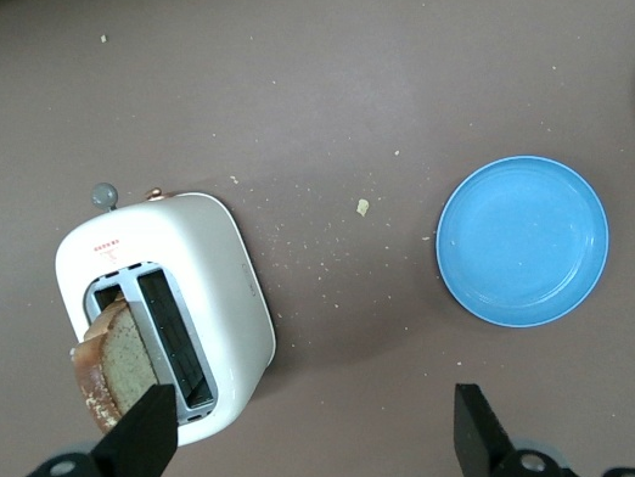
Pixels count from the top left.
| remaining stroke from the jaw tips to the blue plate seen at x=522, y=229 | 393 millimeters. |
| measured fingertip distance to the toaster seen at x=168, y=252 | 282 millimeters. |
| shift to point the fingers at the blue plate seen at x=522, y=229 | 216 millimeters right and 12 millimeters up. |
